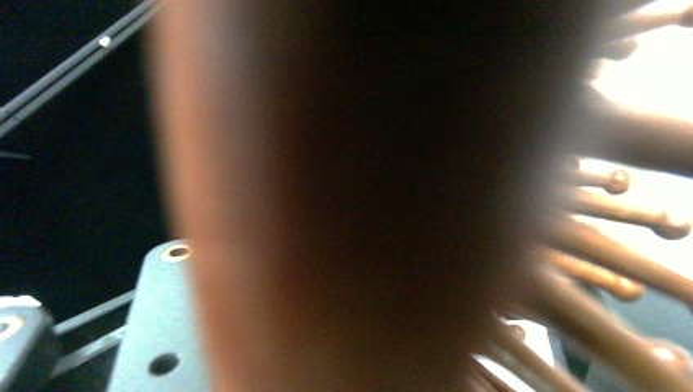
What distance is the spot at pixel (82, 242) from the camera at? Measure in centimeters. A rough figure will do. Roughly 102 cm
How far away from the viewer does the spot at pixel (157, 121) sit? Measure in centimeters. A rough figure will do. Roughly 105 cm
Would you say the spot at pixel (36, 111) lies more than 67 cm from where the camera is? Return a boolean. True
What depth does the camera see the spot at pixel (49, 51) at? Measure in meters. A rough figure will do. Roughly 0.85 m
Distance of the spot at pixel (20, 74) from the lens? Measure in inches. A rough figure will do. Roughly 33 in
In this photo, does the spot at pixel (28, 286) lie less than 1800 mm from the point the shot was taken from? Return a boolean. True
